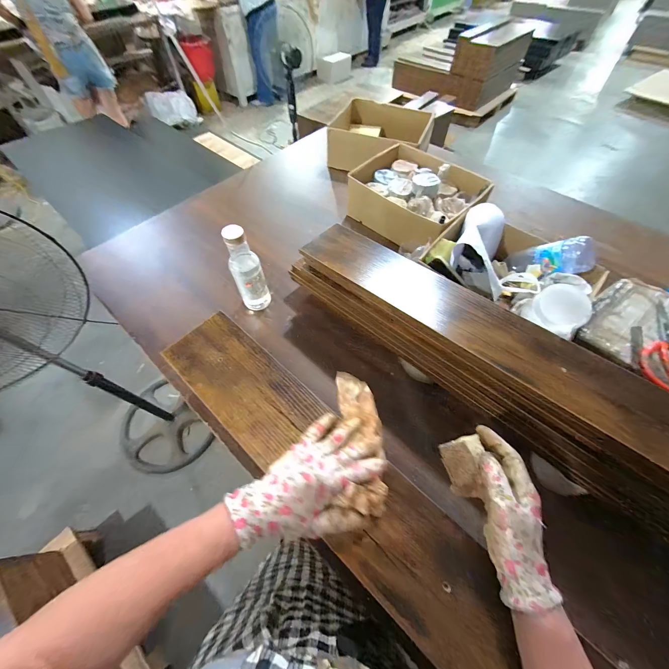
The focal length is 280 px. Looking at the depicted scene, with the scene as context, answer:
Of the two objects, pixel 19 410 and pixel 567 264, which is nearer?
pixel 567 264

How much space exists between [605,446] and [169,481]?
141.8cm

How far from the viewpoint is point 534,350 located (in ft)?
1.451

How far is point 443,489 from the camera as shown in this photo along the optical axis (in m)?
0.466

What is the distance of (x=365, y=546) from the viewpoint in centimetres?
32.7

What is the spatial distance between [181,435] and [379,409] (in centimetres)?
109.3

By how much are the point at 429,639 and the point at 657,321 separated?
2.178 ft

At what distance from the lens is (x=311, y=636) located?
13.09 inches

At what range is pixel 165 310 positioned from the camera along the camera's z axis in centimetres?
72.3

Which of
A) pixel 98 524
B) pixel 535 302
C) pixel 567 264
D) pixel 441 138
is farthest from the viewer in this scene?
pixel 441 138

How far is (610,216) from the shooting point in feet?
2.875

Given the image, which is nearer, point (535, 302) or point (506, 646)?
point (506, 646)

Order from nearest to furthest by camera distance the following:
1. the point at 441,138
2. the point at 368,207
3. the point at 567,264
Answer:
1. the point at 567,264
2. the point at 368,207
3. the point at 441,138

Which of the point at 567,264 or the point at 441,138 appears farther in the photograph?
the point at 441,138

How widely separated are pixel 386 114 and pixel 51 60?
2178 millimetres

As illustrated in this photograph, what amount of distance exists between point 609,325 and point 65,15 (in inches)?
116.32

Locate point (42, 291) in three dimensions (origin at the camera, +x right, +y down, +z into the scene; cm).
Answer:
(-69.0, -10.1, 66.3)

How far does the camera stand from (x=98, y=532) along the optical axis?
3.500 feet

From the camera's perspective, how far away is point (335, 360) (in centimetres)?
63.1

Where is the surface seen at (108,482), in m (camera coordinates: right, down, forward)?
(-0.937, 0.615, 1.167)

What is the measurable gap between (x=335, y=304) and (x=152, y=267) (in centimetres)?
59.4

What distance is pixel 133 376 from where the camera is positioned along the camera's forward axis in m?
1.485

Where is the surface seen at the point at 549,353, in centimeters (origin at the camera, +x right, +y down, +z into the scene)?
(33.3, 3.0, 43.6)
